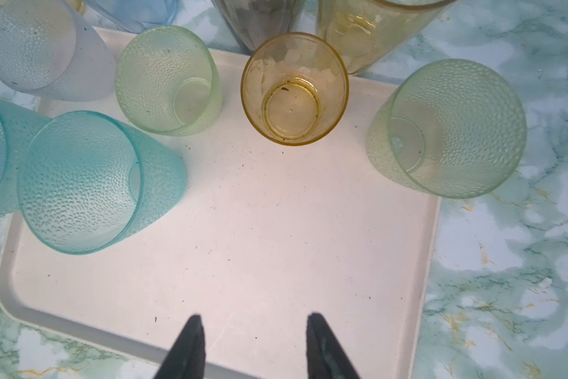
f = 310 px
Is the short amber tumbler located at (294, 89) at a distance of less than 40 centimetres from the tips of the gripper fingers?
yes
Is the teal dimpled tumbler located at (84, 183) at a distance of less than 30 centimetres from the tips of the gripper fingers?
yes
